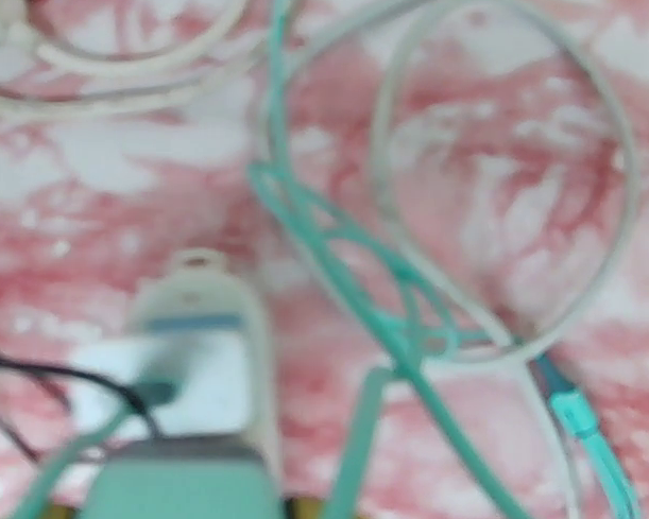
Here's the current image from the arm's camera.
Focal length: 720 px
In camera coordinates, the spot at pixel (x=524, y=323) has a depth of 0.286 m.
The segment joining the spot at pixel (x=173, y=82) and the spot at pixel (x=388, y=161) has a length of 0.097 m.
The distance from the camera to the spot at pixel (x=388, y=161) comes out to 0.290 m.
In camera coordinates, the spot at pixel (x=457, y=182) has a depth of 0.290 m.
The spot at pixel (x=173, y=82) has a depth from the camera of 0.290 m.
